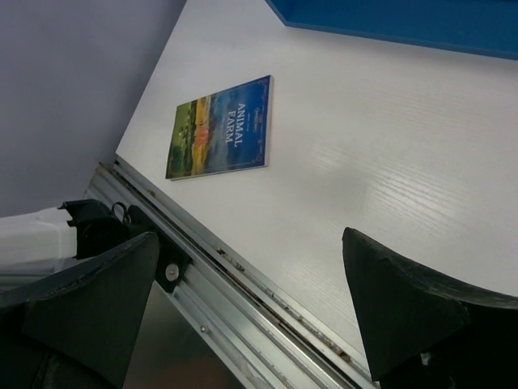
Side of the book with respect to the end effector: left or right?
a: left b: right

a: left

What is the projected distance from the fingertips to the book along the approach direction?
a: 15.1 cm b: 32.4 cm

b: 32.4 cm

